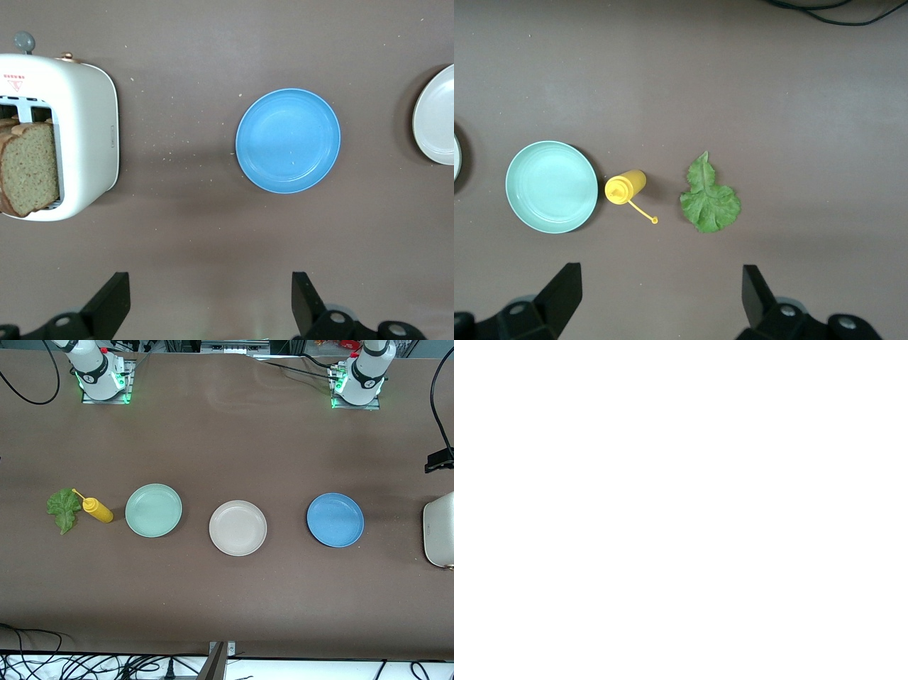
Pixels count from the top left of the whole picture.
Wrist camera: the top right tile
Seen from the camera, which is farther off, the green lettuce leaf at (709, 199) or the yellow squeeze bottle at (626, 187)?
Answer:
the green lettuce leaf
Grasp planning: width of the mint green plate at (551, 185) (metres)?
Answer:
roughly 0.20m
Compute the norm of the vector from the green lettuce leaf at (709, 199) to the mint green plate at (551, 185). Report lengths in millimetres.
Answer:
roughly 341mm
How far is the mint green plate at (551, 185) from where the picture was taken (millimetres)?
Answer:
roughly 593mm
